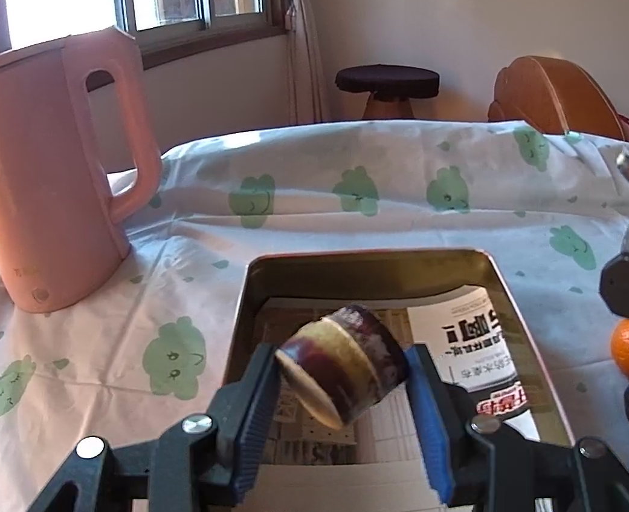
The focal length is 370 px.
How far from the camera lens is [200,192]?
1.125ft

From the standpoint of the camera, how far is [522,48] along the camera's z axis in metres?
1.813

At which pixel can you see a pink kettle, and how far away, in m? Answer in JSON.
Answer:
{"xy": [51, 174], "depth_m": 0.231}

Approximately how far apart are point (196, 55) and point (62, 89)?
1.382m

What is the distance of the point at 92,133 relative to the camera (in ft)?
0.851

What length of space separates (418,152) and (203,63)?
4.652 ft

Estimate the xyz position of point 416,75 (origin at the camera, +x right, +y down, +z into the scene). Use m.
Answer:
(0.559, -1.021, 1.850)

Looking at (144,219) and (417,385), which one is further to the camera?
(144,219)

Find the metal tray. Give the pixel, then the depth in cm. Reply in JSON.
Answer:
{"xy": [241, 325], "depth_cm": 18.9}

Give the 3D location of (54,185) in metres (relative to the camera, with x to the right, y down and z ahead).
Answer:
(-0.207, -0.056, 0.236)

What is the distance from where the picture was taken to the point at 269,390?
3.92 inches

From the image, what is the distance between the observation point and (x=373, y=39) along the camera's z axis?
2.113 meters

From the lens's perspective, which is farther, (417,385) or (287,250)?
(287,250)

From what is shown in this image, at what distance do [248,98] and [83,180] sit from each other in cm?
171.3

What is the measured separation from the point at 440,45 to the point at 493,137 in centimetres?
214.2

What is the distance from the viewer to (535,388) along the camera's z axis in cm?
15.4

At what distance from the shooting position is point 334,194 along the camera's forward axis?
13.22 inches

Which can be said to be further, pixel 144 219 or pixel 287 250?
pixel 144 219

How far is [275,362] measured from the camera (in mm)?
106
